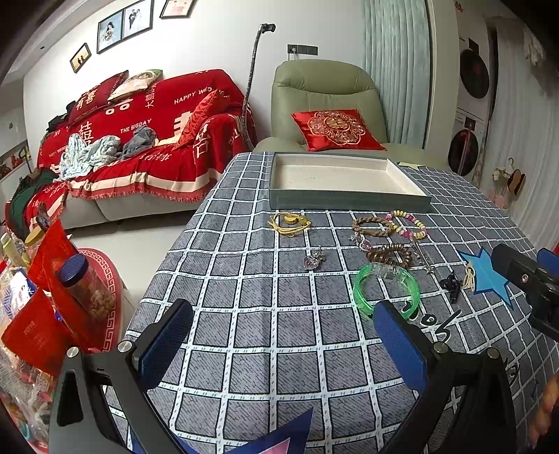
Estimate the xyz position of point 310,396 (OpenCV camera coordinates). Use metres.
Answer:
(0.022, 0.120, 0.132)

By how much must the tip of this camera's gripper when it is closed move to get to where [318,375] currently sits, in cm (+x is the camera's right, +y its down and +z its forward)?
(2.9, 7.5, 1.6)

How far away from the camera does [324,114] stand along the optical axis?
1.052 meters

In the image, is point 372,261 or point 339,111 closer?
point 372,261

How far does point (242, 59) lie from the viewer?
129.7cm

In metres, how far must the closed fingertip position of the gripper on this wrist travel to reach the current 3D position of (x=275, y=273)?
0.106

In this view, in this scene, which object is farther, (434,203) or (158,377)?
(434,203)

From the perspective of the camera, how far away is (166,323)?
0.080m

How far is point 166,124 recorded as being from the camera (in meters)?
1.277

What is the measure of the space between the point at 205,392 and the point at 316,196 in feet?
0.955

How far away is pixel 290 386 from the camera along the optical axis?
0.461ft

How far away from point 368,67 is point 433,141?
0.855 metres

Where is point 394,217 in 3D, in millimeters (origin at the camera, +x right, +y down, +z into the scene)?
(188, -35, 323)

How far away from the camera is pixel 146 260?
102.4 cm

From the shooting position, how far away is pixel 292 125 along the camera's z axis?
1.167m

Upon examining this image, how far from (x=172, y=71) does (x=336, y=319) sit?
211.0cm

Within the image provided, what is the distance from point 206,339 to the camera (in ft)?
0.571

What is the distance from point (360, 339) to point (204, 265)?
19.0 centimetres

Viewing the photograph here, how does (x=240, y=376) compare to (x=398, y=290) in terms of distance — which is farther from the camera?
(x=398, y=290)

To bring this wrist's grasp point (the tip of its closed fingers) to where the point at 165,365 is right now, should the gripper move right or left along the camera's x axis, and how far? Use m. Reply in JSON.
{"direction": "left", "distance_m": 0.049}

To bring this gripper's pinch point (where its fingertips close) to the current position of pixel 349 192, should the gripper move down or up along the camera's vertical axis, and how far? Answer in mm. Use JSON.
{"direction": "up", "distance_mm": 106}

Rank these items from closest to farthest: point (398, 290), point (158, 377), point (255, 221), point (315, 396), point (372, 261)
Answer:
point (158, 377) → point (315, 396) → point (398, 290) → point (372, 261) → point (255, 221)

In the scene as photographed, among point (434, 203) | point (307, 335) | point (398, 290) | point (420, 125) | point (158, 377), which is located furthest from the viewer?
point (420, 125)

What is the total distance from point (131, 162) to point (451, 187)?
144.5 centimetres

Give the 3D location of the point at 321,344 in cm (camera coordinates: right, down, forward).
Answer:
(3.5, 9.2, 16.8)

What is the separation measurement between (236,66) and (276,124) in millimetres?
794

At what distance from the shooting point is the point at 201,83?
1.204 metres
